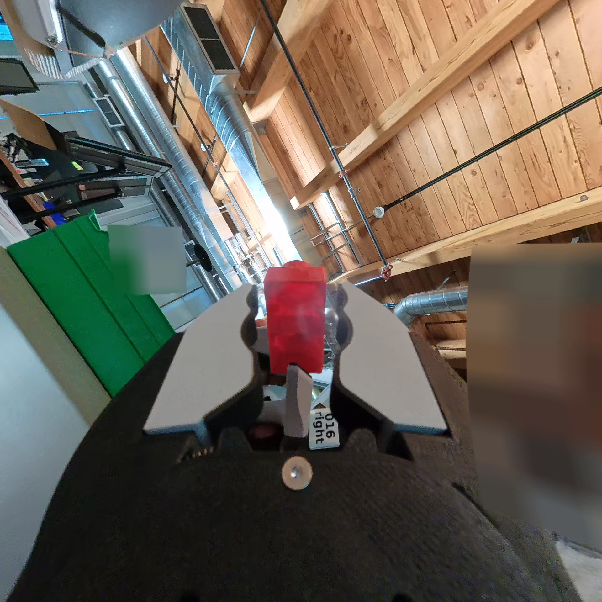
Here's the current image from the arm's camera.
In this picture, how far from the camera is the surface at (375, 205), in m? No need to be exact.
2.94 m.

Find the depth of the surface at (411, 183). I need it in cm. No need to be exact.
The depth is 255 cm.

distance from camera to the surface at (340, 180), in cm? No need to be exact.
311 cm.

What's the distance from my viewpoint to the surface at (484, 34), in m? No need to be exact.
Maybe 1.48 m.

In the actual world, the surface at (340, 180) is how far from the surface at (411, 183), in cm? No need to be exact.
90 cm

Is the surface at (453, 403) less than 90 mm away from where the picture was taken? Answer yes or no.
Yes

